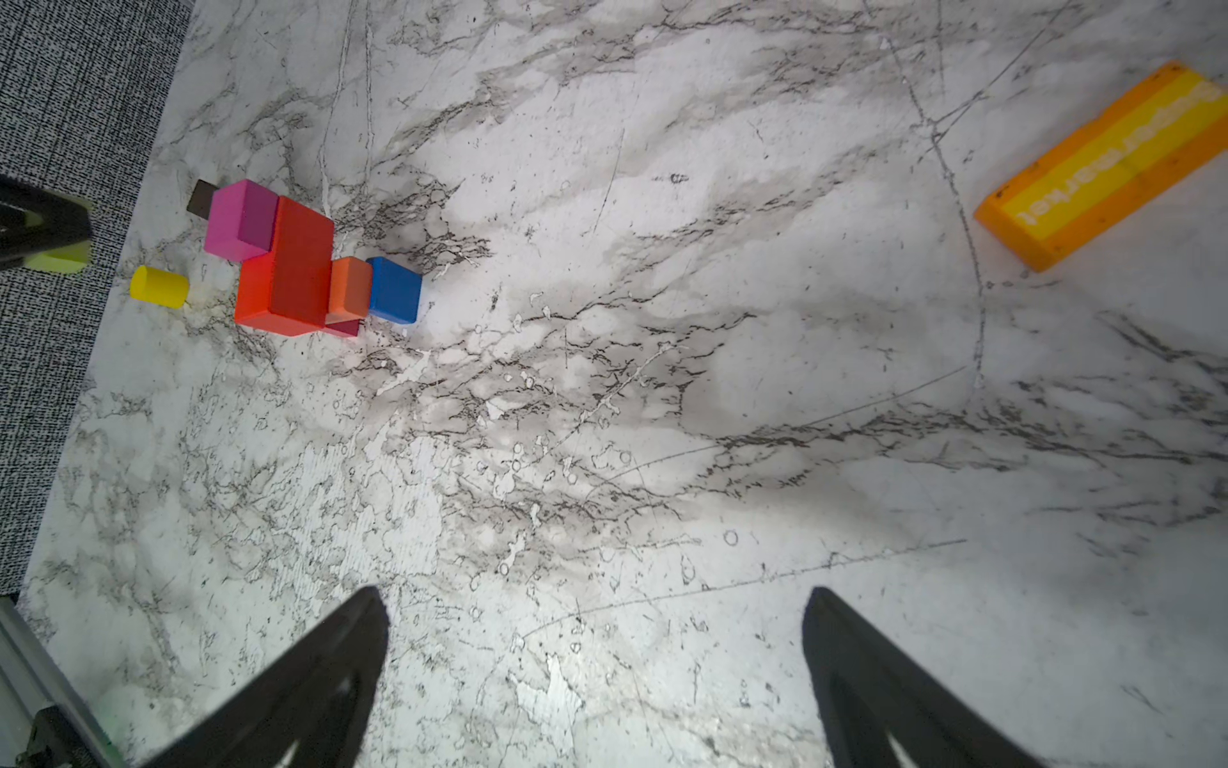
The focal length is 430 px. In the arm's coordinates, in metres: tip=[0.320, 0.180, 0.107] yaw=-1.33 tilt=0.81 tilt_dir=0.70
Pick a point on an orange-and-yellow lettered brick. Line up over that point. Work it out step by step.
Orange-and-yellow lettered brick: at (1104, 167)
Where the gripper would land: (689, 551)
Gap right in the picture ~ 0.140 m
Gap up in the picture ~ 0.112 m
Picture right, in the arm's axes = (cos(yaw), sin(yaw)) = (cos(-1.33), sin(-1.33)) = (0.238, -0.971)
Picture up, in the arm's axes = (-sin(yaw), cos(yaw)) = (0.971, 0.238)
Move = gap right * picture right + gap up * picture up = 0.140 * (0.238, -0.971) + 0.112 * (0.971, 0.238) = (0.142, -0.109) m
New position = tip + move = (0.320, 0.180) + (0.142, -0.109) = (0.462, 0.071) m
Length of the move = sqrt(0.142**2 + (-0.109)**2) = 0.179 m
Lined up before moving (within 0.02 m)? 0.179 >= 0.02, so no
